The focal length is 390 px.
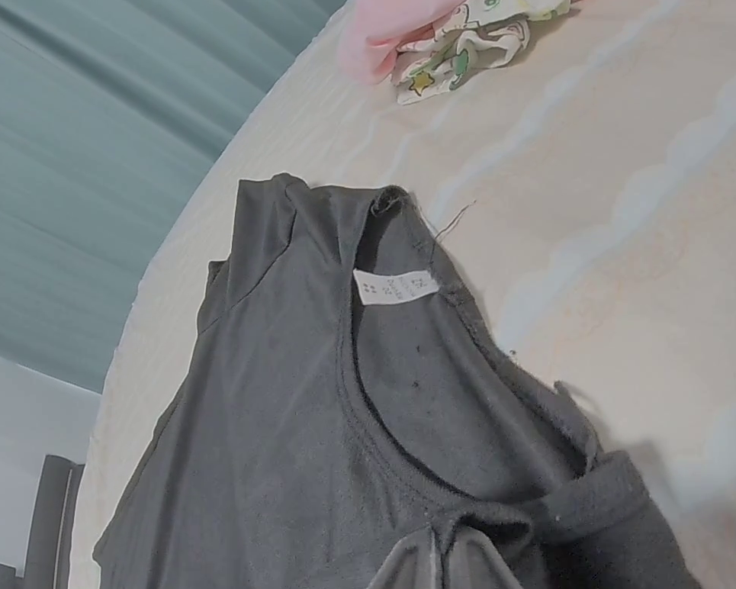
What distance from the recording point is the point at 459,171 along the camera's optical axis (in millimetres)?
195

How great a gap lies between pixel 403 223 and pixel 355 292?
0.043 m

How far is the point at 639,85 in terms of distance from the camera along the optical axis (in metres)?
0.132

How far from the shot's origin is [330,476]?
0.161 meters

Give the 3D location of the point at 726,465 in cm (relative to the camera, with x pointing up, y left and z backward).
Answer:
(-3.9, -8.3, -6.4)

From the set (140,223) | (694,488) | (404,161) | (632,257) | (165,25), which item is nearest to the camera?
(694,488)

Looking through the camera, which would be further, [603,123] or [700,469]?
[603,123]

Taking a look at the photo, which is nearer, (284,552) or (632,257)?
(632,257)

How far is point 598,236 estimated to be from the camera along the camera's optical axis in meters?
0.120

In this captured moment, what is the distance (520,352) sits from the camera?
0.125 metres

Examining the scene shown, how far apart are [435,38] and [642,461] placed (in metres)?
0.249

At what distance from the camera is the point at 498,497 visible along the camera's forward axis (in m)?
0.103

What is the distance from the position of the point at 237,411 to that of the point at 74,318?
87.14 inches

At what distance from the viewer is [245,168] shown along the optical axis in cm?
69.6

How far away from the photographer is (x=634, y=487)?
0.216ft

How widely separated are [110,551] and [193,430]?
29.6cm

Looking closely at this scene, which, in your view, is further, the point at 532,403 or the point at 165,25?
the point at 165,25

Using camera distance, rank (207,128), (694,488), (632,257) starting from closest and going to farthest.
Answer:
(694,488) < (632,257) < (207,128)

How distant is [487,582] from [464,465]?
58 millimetres

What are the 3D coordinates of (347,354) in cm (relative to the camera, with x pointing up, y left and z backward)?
(-2.8, 1.0, -18.7)

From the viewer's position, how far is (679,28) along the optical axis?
127mm

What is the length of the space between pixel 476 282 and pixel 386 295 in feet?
0.119

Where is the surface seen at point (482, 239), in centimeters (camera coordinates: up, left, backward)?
(2.4, -4.8, -16.1)
